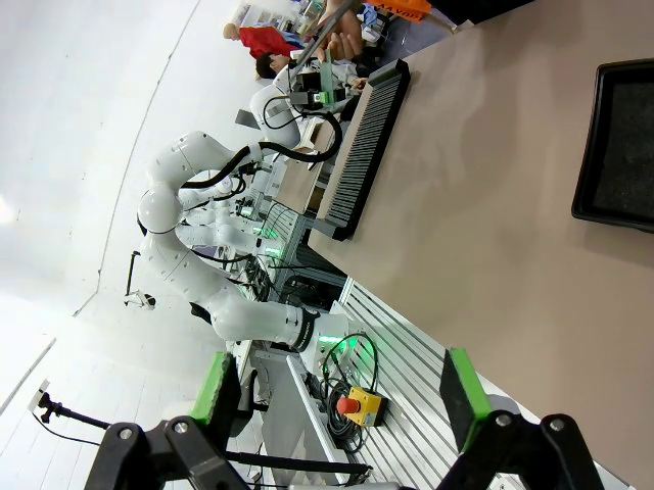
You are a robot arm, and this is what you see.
I need to know which of the surface at (73, 75) and the surface at (96, 236) is farther from the camera.
the surface at (96, 236)

Which is further into the scene, the surface at (330, 246) or the surface at (49, 335)?
the surface at (49, 335)

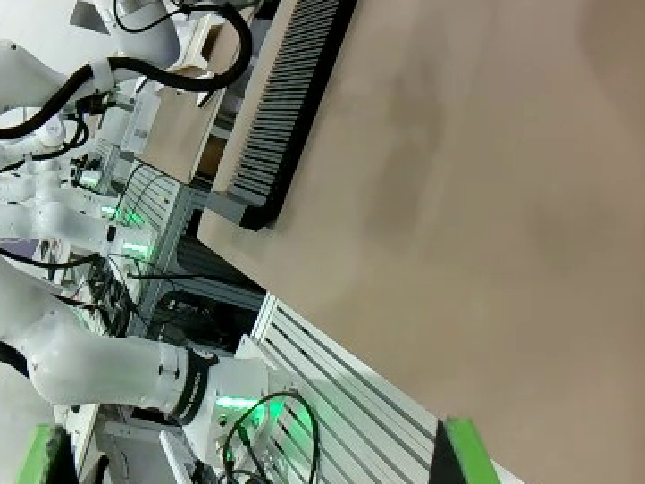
I need to know which of the surface at (15, 395) and the surface at (617, 175) is farther from the camera.
the surface at (15, 395)

Which is further into the scene, the surface at (265, 75) or the surface at (117, 231)?
the surface at (117, 231)

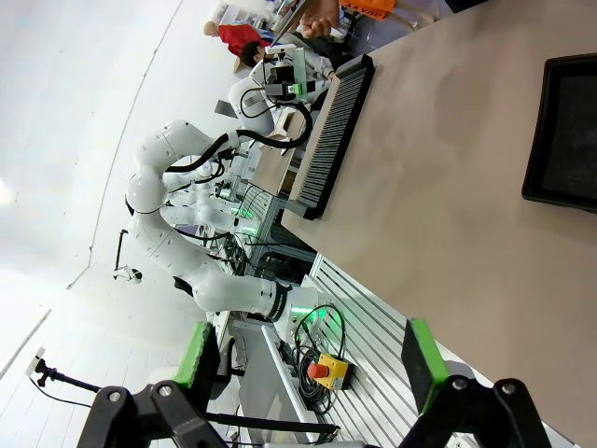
I need to know which of the surface at (35, 336) and the surface at (121, 339) is farther from the camera.
the surface at (121, 339)

Which is further into the scene, the surface at (356, 28) or the surface at (63, 419)?
the surface at (356, 28)

